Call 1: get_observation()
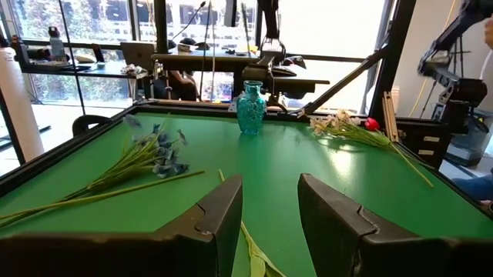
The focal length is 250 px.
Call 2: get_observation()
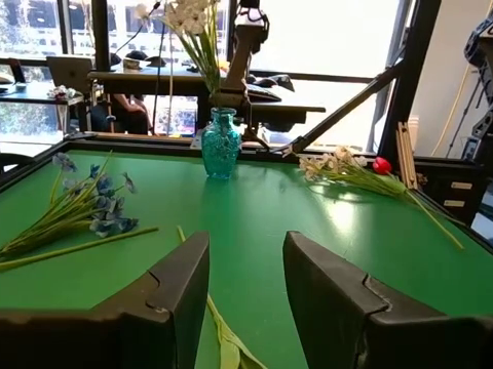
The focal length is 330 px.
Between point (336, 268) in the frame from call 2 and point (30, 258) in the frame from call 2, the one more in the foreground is point (336, 268) in the frame from call 2.
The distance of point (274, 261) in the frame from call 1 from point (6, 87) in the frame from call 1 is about 2173 millimetres.
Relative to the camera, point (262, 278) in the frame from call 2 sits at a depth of 374 millimetres.
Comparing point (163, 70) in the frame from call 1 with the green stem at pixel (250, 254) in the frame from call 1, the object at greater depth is point (163, 70) in the frame from call 1.
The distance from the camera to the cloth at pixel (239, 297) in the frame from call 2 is 339 millimetres.
